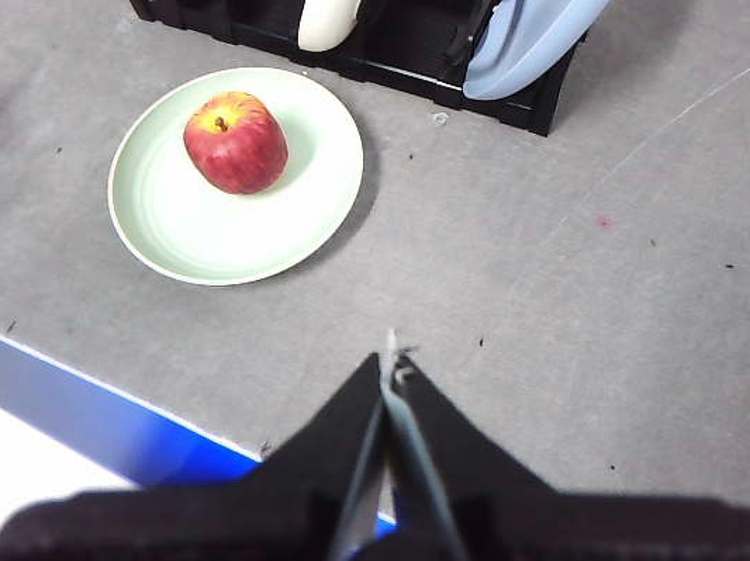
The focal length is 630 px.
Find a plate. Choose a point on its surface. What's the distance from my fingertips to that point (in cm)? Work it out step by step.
Where the fingertips would meet: at (389, 369), depth ≈ 13.4 cm
Plate: at (280, 200), depth ≈ 50.3 cm
Ahead = object depth - fingertip depth = 50.3 - 13.4 = 36.9 cm
Right of the fingertips ≈ -8.7 cm
Down from the fingertips ≈ -6.3 cm
Total distance = sqrt(ahead^2 + right^2 + down^2) = sqrt(36.9^2 + (-8.7)^2 + (-6.3)^2) = 38.4 cm
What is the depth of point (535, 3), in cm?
52.5
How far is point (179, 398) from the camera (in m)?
0.443
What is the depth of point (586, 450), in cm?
41.0
